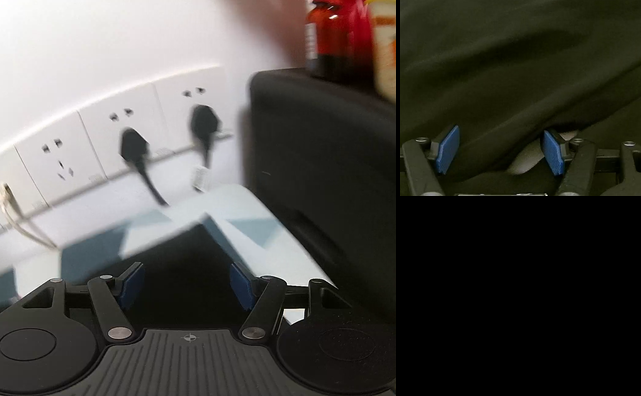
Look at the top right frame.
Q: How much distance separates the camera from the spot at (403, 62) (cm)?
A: Roughly 17.7 cm
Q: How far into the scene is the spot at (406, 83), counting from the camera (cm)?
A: Roughly 16.9 cm
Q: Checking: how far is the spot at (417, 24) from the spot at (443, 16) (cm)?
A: Roughly 2.5 cm
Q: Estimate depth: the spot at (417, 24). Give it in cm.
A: Roughly 19.3 cm
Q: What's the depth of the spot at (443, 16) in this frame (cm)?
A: Roughly 19.7 cm
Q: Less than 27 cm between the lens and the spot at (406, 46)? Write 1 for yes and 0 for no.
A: 1
